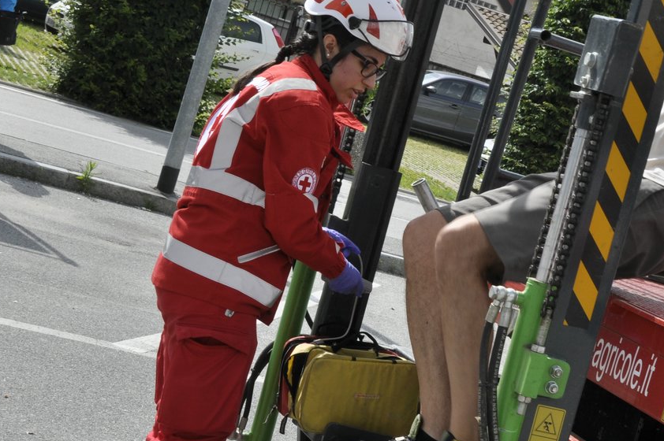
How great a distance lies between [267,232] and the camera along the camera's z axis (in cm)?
349

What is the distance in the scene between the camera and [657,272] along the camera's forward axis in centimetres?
330

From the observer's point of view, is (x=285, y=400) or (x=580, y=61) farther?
(x=285, y=400)

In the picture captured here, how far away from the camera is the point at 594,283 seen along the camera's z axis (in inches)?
107

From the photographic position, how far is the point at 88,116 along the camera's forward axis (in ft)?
47.2

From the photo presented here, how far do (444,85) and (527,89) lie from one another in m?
10.8

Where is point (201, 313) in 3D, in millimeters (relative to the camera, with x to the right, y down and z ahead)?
(-371, 267, 3389)

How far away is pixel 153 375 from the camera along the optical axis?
18.9 feet

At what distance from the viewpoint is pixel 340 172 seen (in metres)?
3.90

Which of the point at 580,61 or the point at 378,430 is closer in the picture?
the point at 580,61

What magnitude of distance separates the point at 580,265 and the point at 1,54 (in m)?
16.1

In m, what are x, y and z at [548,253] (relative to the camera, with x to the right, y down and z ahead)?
(0.50, 0.08, 2.70)

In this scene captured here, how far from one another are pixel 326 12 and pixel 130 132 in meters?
10.7

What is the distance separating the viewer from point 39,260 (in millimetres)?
7418

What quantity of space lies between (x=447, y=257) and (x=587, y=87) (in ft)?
2.58

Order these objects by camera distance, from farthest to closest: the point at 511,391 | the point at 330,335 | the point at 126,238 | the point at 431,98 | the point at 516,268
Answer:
the point at 431,98 > the point at 126,238 > the point at 330,335 > the point at 516,268 > the point at 511,391

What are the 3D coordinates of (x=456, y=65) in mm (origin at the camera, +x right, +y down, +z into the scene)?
(3490, -4360, 32588)

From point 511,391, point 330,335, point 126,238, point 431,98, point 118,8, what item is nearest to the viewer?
point 511,391

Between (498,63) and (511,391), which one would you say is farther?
(498,63)

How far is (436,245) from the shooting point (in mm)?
3336

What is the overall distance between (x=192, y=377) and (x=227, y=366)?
11 cm

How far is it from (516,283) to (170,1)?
39.4 feet

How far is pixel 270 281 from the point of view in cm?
348
